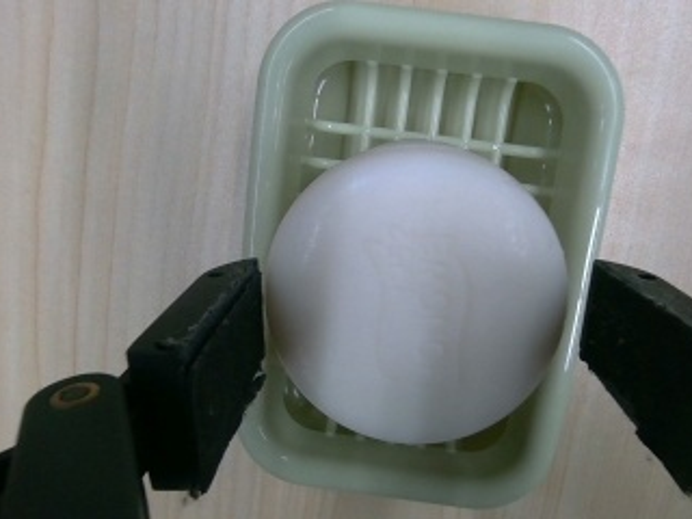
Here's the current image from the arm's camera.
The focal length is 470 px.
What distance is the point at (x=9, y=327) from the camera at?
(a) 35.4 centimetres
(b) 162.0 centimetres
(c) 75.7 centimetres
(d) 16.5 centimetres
d
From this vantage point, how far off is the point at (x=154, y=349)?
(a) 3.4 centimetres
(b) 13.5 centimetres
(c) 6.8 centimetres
c
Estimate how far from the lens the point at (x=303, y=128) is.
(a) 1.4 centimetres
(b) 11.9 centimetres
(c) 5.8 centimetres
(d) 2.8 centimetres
b
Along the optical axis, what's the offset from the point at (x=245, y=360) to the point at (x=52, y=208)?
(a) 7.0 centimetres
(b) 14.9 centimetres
a
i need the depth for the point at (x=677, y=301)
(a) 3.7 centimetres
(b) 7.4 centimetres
b
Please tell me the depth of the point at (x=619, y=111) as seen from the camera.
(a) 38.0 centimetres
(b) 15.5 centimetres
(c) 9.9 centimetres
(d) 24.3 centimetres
c
